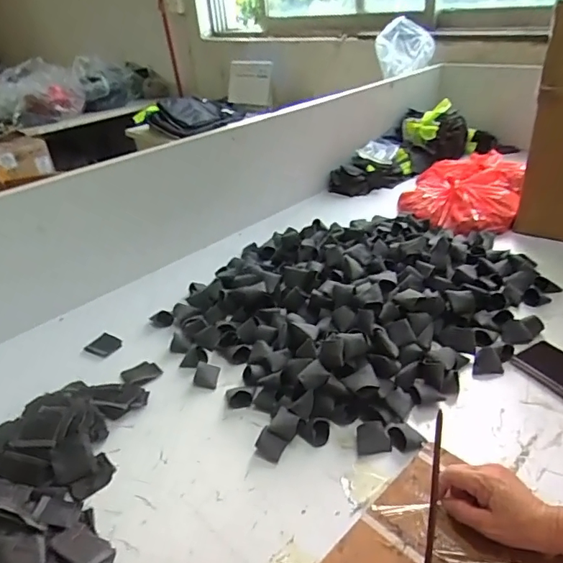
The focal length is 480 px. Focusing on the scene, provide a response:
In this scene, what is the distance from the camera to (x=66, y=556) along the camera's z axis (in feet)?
1.489

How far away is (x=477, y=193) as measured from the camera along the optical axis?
3.565 feet

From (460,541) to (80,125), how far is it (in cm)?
265.7

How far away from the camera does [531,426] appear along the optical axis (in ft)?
1.971

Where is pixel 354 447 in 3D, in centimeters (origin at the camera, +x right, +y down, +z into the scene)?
(9.2, 21.2, 59.6)

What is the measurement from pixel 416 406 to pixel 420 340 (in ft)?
0.345

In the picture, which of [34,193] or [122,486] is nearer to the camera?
[122,486]

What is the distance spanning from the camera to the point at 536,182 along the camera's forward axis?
3.018 feet

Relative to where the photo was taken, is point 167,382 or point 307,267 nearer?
point 167,382

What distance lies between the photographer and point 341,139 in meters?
1.370

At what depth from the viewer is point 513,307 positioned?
2.689 feet

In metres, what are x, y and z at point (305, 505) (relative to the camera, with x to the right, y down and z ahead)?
(0.027, 0.258, 0.538)

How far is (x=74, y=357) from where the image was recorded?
0.809 m

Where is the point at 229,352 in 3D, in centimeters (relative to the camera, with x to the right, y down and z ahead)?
(-8.3, 11.5, 76.5)

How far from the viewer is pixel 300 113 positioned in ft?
3.996

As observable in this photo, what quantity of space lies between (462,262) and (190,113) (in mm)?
1521

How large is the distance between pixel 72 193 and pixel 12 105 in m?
1.952

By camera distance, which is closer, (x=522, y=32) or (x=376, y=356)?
(x=376, y=356)

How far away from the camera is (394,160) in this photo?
4.465 ft

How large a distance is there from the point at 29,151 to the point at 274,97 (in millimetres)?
1159

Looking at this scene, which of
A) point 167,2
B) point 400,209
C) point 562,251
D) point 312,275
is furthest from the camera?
point 167,2

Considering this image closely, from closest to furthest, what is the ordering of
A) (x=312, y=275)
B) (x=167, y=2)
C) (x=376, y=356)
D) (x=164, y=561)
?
1. (x=164, y=561)
2. (x=376, y=356)
3. (x=312, y=275)
4. (x=167, y=2)

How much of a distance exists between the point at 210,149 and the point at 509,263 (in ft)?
2.145
